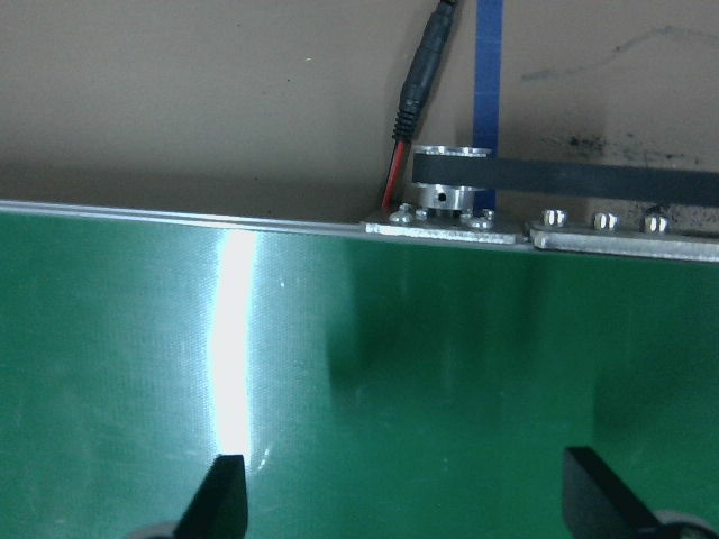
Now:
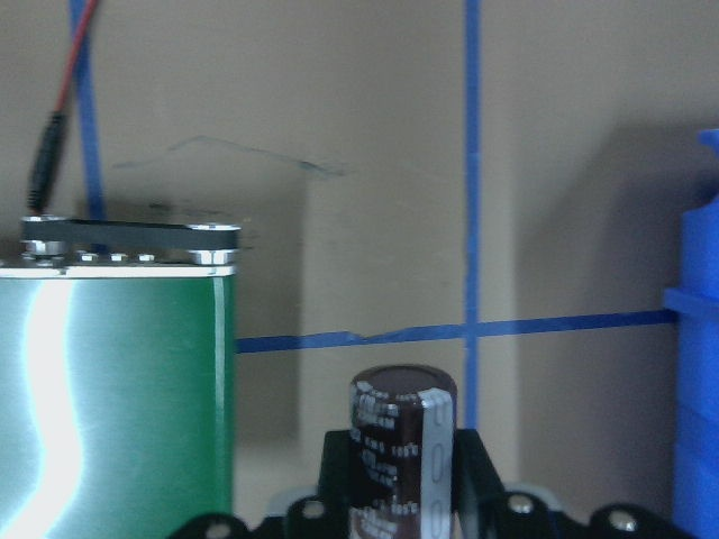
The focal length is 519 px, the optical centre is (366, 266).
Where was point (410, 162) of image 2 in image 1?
out of view
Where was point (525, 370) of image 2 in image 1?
out of view
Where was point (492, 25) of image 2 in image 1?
out of view
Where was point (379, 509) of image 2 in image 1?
moved
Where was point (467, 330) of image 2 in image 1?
out of view
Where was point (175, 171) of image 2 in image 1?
[620, 86]
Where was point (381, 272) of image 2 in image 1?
out of view
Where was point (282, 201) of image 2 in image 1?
out of view
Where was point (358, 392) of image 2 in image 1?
moved
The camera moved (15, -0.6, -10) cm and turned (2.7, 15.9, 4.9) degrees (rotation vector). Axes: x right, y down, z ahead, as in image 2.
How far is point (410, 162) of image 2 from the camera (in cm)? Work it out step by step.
Same point in image 1: out of view, so can't triangulate
Estimated depth ~ 33.2 cm
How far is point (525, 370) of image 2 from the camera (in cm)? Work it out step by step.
Same point in image 1: out of view, so can't triangulate
Estimated depth ~ 36.3 cm
